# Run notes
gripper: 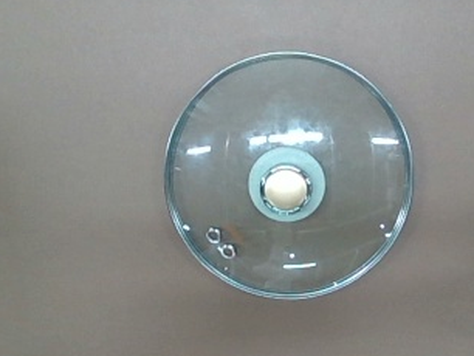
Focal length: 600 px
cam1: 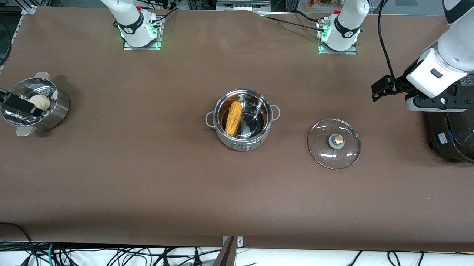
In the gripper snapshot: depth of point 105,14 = 57 centimeters
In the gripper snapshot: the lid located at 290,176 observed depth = 54 centimeters
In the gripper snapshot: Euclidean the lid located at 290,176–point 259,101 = 8 centimeters
